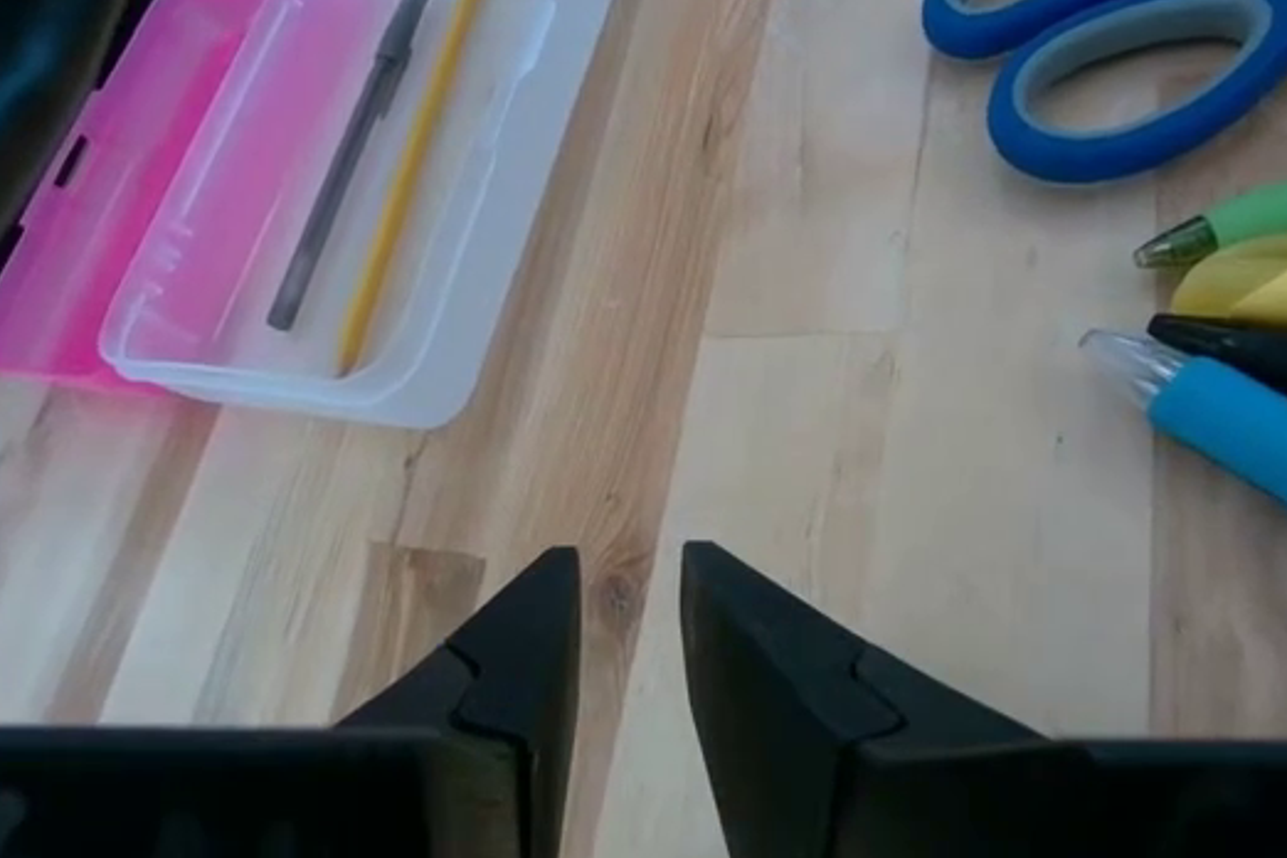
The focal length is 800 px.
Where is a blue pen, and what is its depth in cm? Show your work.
Pixel: (1263, 437)
Endpoints: (1204, 453), (1250, 377)
Size in pixels = sqrt((1250 - 1204)^2 + (453 - 377)^2) = 89 px
Physical size ≈ 1.3 cm
Distance from the camera = focal length * physical size / size in pixels = 800 * 1.3 / 89 = 11.7 cm
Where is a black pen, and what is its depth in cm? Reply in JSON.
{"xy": [393, 55], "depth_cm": 29.6}
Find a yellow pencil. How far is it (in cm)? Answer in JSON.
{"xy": [398, 203], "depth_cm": 25.9}
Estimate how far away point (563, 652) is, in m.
0.078
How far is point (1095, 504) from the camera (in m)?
0.135
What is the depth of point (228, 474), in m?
0.260
